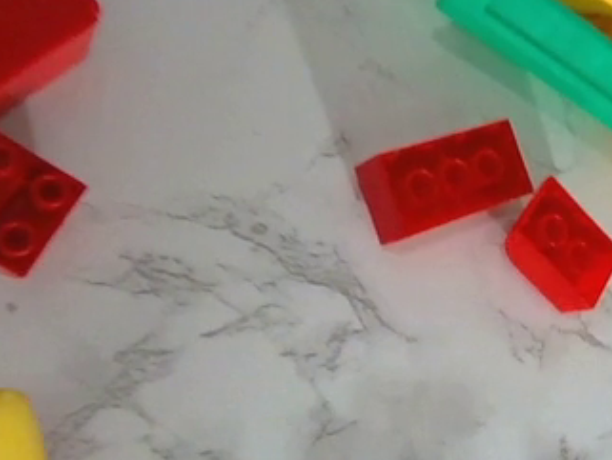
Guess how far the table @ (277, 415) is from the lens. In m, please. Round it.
The depth is 0.26 m.

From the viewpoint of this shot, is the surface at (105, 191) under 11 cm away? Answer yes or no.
no

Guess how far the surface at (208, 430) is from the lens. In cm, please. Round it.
The surface at (208, 430) sits about 25 cm away.

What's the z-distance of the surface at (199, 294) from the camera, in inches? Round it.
Roughly 10 in from the viewpoint.

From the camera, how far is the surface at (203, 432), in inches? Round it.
It's 10 in away.

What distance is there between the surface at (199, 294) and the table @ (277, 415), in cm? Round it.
Straight line: 5 cm.

